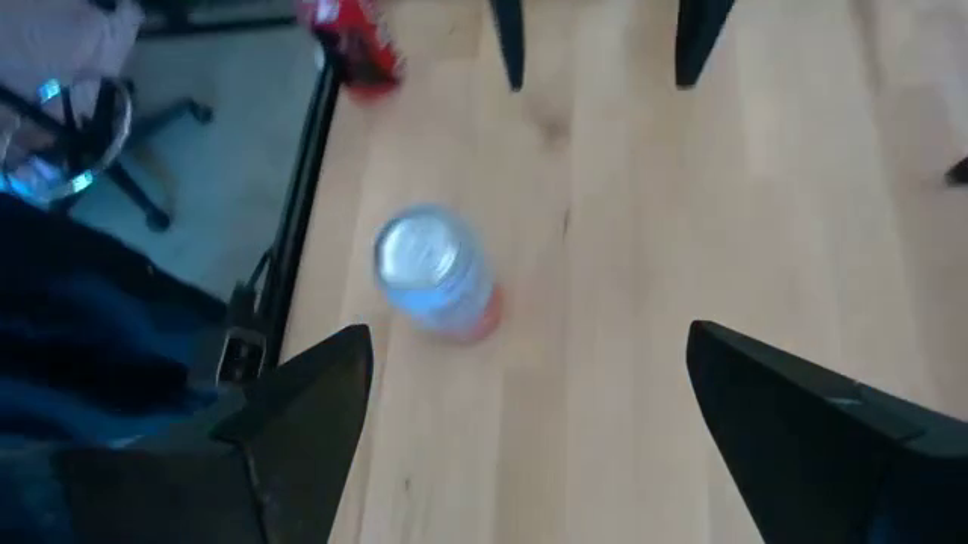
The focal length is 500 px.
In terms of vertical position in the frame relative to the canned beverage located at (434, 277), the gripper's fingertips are further down.
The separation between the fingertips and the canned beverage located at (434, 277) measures 17 centimetres.
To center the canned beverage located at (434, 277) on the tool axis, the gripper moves 4 centimetres left and 4 centimetres down.
